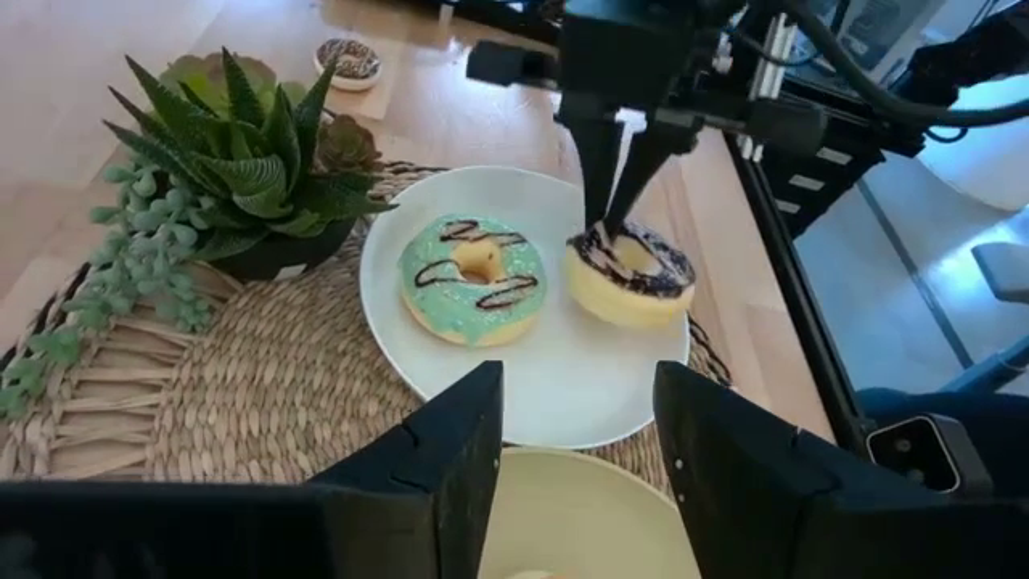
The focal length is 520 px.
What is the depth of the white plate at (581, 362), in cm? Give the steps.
Actual size ≈ 19.1 cm
Edges: (412, 186), (618, 439)
Size in the image = √((618 − 412)² + (439 − 186)²) = 326 px
Depth = focal length × actual size / size in the image = 520 × 19.1 / 326 = 30.5 cm
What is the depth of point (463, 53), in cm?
49.4
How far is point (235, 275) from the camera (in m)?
0.26
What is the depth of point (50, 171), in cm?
28.6
